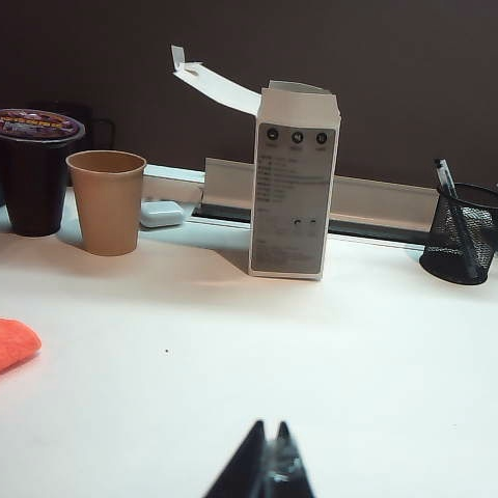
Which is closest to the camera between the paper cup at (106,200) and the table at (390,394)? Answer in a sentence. In the depth comparison of the paper cup at (106,200) and the table at (390,394), the closer one is the table.
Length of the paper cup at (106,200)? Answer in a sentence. The true length of the paper cup at (106,200), not its pixel size, is 11.0 centimeters.
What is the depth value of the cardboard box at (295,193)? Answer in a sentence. From the lens, the cardboard box at (295,193) is about 45.8 centimeters away.
